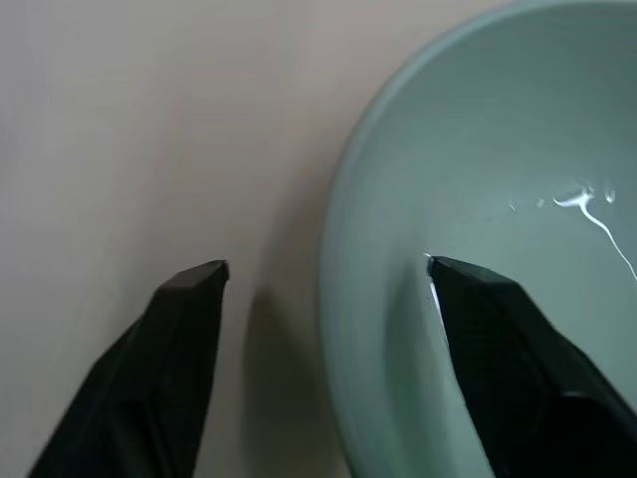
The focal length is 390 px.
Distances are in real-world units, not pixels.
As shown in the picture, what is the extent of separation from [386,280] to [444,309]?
0.051 feet

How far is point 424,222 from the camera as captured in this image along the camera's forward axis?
4.27 inches

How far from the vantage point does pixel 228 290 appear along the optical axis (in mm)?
106

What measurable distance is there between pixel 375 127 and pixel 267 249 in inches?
1.95

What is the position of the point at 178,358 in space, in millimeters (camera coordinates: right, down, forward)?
(-23, 20, 66)

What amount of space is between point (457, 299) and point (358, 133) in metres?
0.042

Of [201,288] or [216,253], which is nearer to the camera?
[201,288]

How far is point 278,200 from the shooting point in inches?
4.51

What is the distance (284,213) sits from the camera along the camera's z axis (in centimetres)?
11.4

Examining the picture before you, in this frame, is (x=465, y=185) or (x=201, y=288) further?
(x=465, y=185)

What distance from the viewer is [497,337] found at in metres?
0.070

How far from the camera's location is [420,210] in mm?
107

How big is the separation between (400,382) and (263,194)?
6.3 centimetres

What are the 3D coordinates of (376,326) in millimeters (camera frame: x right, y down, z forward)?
(15, 21, 93)

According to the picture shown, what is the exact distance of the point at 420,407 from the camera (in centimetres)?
9.5

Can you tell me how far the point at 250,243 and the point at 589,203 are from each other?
0.104 meters

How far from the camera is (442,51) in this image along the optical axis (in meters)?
0.076

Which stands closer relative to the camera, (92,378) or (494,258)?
(92,378)

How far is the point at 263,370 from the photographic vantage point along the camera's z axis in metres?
0.099

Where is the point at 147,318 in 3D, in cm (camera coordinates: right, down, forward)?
(-2.9, 1.4, 6.8)

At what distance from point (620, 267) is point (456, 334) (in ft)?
0.236
